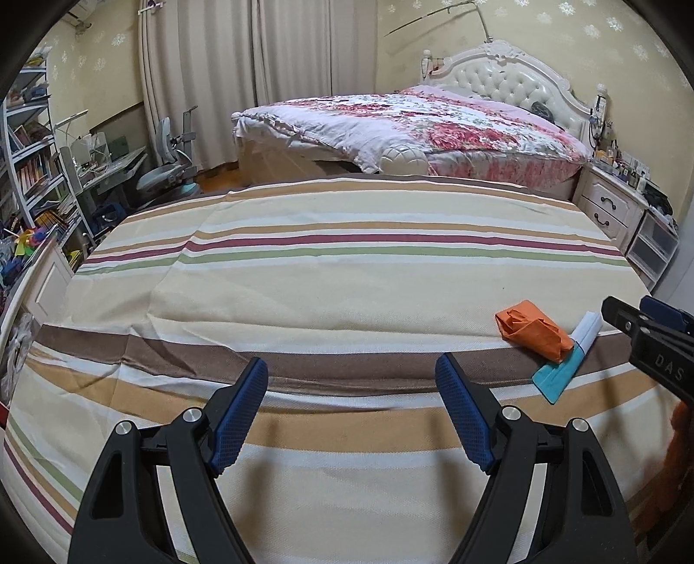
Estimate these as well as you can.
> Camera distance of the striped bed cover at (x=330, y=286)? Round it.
It's roughly 19 centimeters from the lens.
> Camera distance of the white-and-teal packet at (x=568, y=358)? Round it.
It's roughly 13 centimeters from the lens.
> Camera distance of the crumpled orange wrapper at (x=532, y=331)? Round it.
It's roughly 14 centimeters from the lens.
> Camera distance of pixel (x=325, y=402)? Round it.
It's roughly 13 centimeters from the lens.
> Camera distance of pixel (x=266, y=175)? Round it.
It's roughly 139 centimeters from the lens.
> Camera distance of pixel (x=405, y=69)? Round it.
It's roughly 225 centimeters from the lens.
